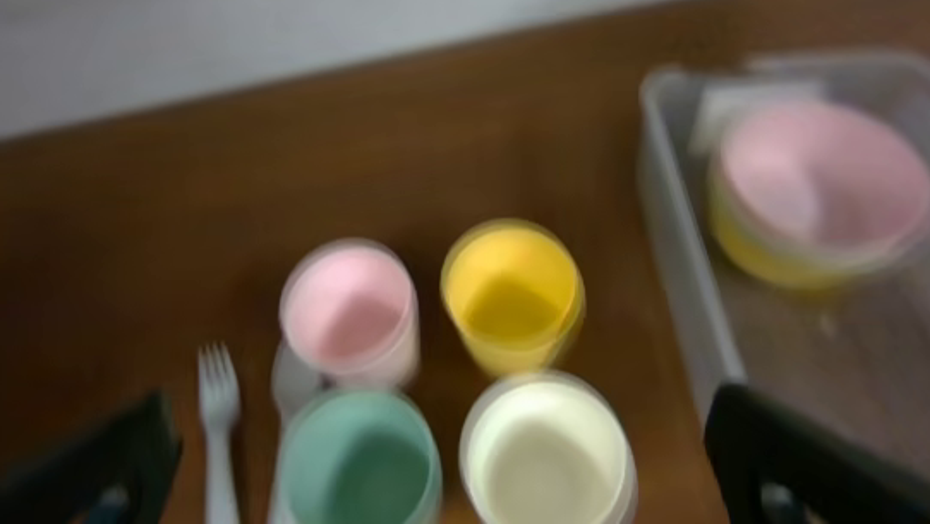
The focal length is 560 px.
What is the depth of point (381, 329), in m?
0.378
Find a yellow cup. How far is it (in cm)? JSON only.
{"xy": [512, 284], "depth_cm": 37.0}
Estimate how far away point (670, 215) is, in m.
0.363
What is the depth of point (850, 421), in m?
0.333
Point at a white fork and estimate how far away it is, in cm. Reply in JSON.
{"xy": [218, 392], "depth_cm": 38.1}
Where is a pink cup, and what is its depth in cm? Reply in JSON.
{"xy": [349, 315], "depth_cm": 36.5}
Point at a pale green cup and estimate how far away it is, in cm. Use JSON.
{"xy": [361, 469], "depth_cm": 33.7}
